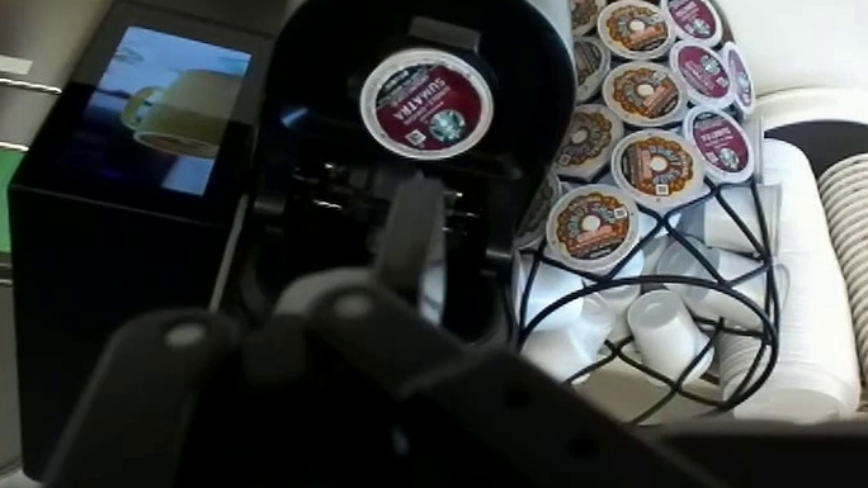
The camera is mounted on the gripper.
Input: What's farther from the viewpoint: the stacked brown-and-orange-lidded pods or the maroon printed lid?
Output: the stacked brown-and-orange-lidded pods
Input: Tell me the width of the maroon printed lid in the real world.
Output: about 50 mm
